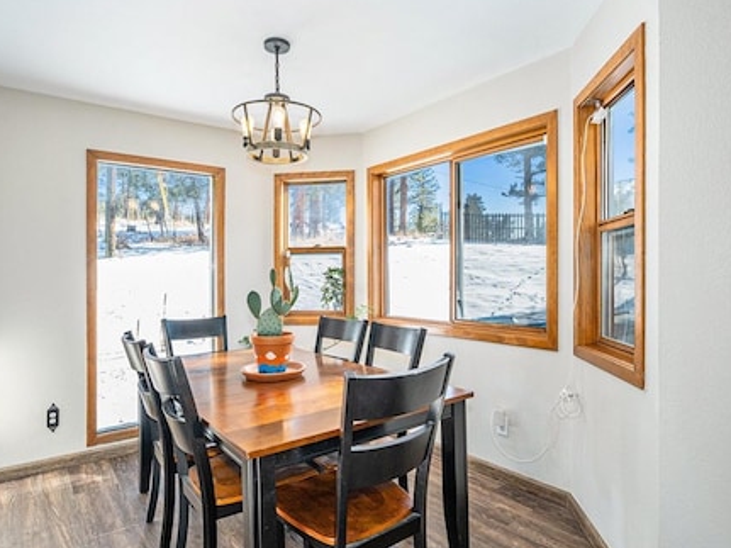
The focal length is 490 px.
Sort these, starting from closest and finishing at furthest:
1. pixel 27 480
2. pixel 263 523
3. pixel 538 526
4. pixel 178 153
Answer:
pixel 263 523 < pixel 538 526 < pixel 27 480 < pixel 178 153

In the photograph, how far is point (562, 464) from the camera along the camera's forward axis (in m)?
2.69

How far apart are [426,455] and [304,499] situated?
466mm

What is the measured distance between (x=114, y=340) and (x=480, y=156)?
284 centimetres

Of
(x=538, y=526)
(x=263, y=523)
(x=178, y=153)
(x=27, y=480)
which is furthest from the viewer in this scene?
(x=178, y=153)

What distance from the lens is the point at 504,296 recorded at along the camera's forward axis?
3112 millimetres

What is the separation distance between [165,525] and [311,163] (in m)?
2.87

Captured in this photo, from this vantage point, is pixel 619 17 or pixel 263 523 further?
pixel 619 17

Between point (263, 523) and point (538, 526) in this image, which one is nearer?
point (263, 523)

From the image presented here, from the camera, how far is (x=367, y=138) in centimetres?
404

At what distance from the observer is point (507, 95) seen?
295cm

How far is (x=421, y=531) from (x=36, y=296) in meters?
2.76

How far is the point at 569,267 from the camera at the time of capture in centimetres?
267

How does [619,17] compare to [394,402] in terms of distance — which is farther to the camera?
[619,17]

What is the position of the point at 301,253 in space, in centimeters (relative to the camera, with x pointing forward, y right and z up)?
(416, -55, 17)

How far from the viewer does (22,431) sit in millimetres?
2997

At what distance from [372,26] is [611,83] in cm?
113

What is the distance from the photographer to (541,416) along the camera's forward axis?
2.78 meters

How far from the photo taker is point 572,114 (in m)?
2.59

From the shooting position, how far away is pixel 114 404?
11.2ft

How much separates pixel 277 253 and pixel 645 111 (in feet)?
9.67

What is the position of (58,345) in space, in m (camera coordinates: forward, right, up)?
(3.13, -1.99, -0.46)

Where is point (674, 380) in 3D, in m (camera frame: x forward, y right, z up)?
(1.68, 1.04, -0.36)
